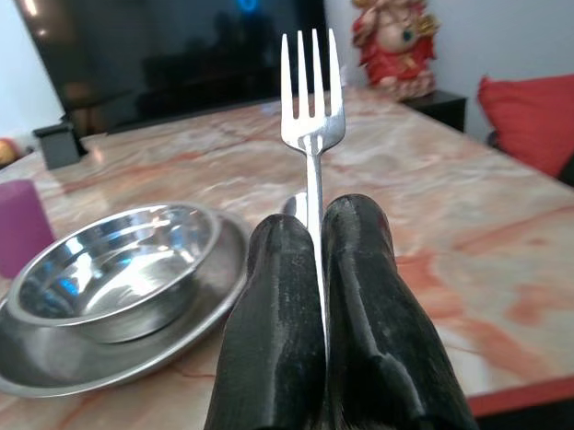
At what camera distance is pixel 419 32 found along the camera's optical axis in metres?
1.411

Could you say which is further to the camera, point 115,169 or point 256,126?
point 256,126

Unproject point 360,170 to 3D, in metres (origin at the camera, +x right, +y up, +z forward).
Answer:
(0.094, 0.056, 0.471)

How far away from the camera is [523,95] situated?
3.003 feet

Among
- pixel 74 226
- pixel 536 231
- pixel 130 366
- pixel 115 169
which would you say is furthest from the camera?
pixel 115 169

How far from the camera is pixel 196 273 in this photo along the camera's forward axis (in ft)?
0.820

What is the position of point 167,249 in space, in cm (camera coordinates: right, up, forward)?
(-10.3, -3.0, 32.2)

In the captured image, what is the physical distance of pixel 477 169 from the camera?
0.419 metres

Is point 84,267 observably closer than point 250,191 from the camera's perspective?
Yes

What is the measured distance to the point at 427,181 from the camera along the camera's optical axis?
414mm

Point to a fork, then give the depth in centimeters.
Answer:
[313, 133], 13.5 centimeters

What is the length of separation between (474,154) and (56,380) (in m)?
0.473

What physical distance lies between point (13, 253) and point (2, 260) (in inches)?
0.44

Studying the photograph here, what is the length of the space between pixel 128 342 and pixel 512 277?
0.262 m

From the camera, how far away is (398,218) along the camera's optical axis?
0.353 m

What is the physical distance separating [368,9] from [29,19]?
1.100m

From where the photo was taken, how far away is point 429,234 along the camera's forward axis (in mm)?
321

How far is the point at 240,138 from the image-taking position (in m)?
0.716
